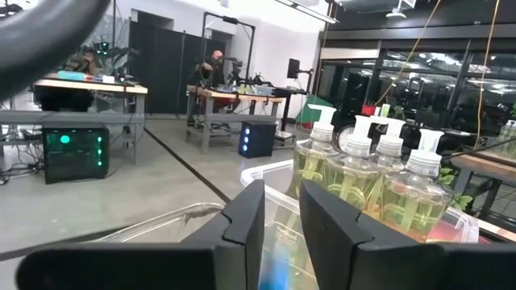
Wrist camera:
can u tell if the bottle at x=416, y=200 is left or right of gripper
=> Right.
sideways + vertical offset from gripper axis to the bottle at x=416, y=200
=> Right 5.3 inches, down 2.8 inches.
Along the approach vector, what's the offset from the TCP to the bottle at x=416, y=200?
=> 4.4 inches.
